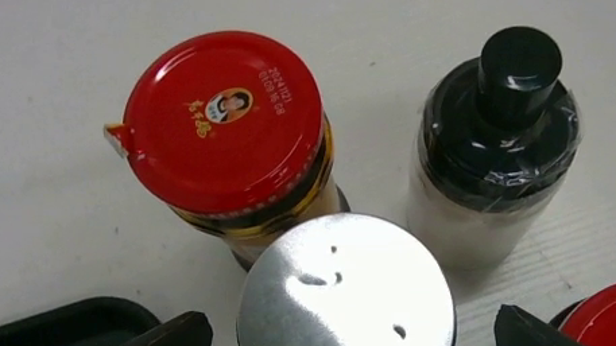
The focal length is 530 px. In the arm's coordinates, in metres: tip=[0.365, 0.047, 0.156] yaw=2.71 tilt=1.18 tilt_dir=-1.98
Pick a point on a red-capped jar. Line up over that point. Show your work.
Red-capped jar: pixel (224, 132)
Going straight down, the gripper lands at: (351, 321)
Offset right in the picture ≈ -0.040 m
Offset up in the picture ≈ 0.060 m
Picture right, in the arm's axes = (cos(yaw), sin(yaw)) = (cos(2.71), sin(2.71)) = (-0.908, 0.418)
Picture up, in the arm's axes = (-sin(yaw), cos(yaw)) = (-0.418, -0.908)
Move = offset right × picture right + offset up × picture up = -0.040 × (-0.908, 0.418) + 0.060 × (-0.418, -0.908) = (0.011, -0.071) m
Target = tip + move = (0.365, 0.047) + (0.011, -0.071) = (0.376, -0.024) m
Length of the move = √(0.011² + (-0.071)²) = 0.072 m
Lined up before moving (within 0.02 m)? 0.072 ≥ 0.02, so no
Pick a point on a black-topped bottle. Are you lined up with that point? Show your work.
Black-topped bottle: pixel (499, 136)
Going straight down, the gripper lands at: (351, 321)
Offset right in the picture ≈ 0.050 m
Offset up in the picture ≈ 0.065 m
Picture right, in the arm's axes = (cos(yaw), sin(yaw)) = (cos(2.71), sin(2.71)) = (-0.908, 0.418)
Picture up, in the arm's axes = (-sin(yaw), cos(yaw)) = (-0.418, -0.908)
Move = offset right × picture right + offset up × picture up = 0.050 × (-0.908, 0.418) + 0.065 × (-0.418, -0.908) = (-0.073, -0.038) m
Target = tip + move = (0.365, 0.047) + (-0.073, -0.038) = (0.292, 0.009) m
Length of the move = √((-0.073)² + (-0.038)²) = 0.082 m
Lined up (within 0.02 m)? 0.082 ≥ 0.02, so no
